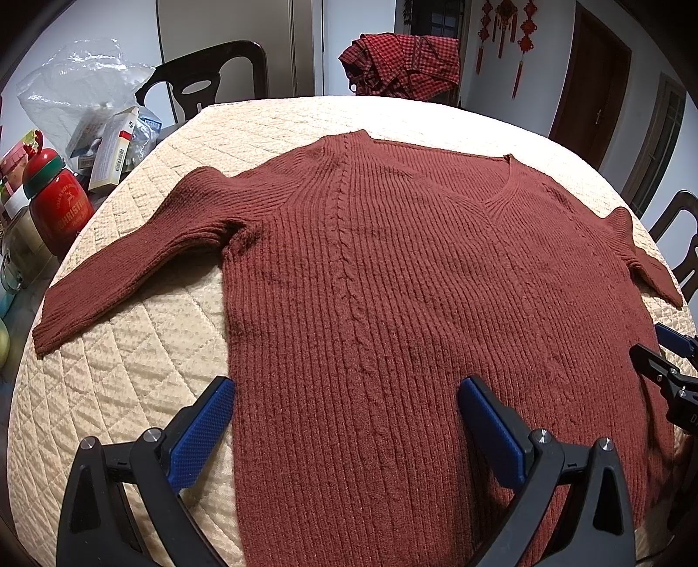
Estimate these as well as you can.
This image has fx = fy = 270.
1. Length of the straight line joining the worktop located at (131, 371) and point (321, 244)?
13.5 centimeters
2. Can you tell how far the worktop located at (131, 371) is from the camera?
11.0 centimeters
3. Work out how far point (497, 136) is from the camera's viewpoint.
33.8 centimeters
4. Depth-wise, which is further back, point (433, 455) or point (190, 291)?
point (190, 291)
5. Report the depth value at point (471, 451).
8.9 centimeters
6. What's nearer the camera in this picture, point (320, 343) or point (321, 244)?
point (320, 343)
7. Quick one: depth of point (210, 195)?
16.3 centimeters
